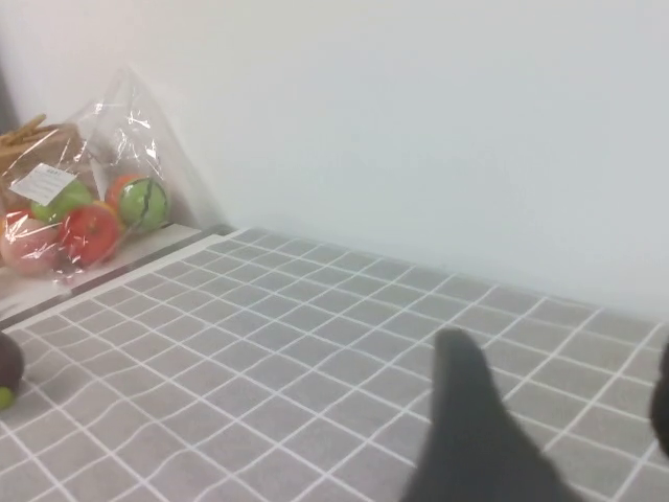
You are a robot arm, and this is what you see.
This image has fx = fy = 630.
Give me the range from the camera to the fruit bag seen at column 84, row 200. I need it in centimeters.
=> Approximately 87.8 centimeters
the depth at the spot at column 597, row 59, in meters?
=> Approximately 0.479 meters
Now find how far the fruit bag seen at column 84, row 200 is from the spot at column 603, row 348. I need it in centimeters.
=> Approximately 68.4 centimeters
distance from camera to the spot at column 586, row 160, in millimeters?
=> Approximately 518 millimeters
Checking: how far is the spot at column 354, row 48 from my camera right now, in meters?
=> Approximately 0.622 meters
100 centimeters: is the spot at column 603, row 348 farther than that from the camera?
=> No
